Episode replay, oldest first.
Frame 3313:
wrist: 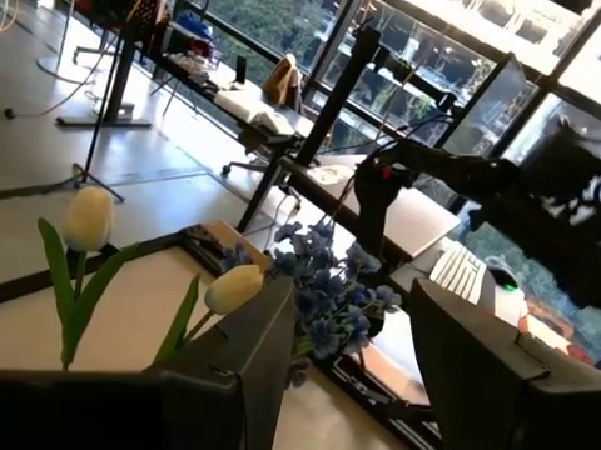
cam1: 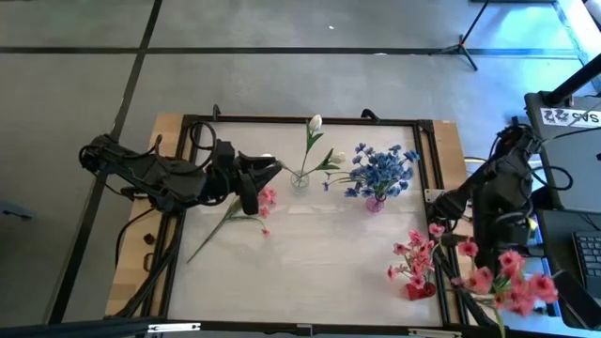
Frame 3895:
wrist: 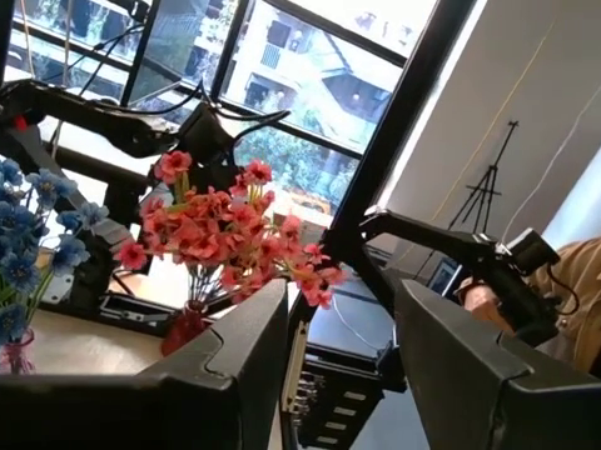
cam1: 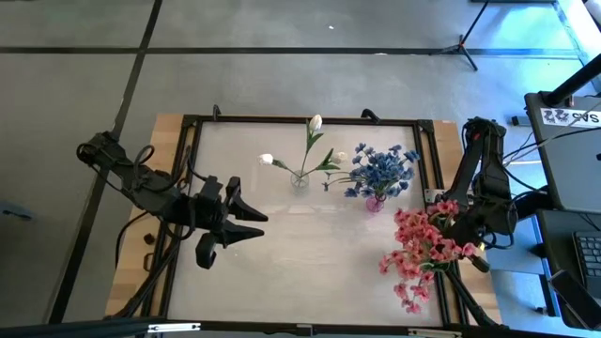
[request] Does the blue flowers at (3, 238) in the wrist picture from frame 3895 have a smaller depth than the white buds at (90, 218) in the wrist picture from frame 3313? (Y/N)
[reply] N.
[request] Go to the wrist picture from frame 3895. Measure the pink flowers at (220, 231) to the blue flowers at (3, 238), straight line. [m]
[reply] 0.2 metres.
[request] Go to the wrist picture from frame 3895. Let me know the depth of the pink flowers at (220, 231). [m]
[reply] 0.5 metres.
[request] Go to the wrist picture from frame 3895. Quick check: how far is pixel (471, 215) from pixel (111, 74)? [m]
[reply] 2.8 metres.
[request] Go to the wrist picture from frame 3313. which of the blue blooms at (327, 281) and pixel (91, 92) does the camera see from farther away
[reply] Pixel (91, 92).
